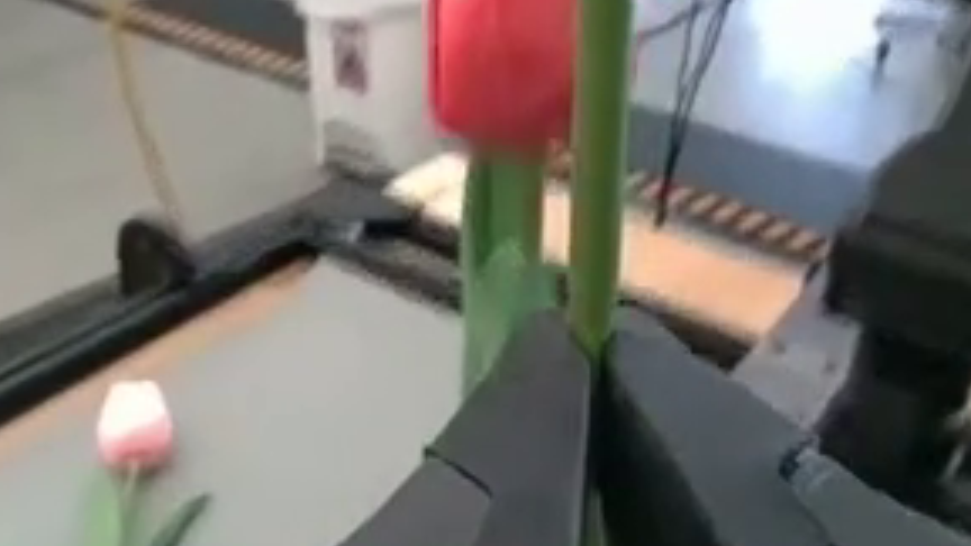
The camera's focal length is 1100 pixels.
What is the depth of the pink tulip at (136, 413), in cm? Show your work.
Physical size ≈ 4.3 cm
Opposite edges: (136, 382), (136, 473)
Size in pixels = 473 - 382 = 91 px
Distance = focal length × physical size / size in pixels = 1100 × 4.3 / 91 = 52.0 cm
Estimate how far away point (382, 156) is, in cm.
255.0
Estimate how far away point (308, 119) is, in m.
2.913
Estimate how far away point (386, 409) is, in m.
0.549
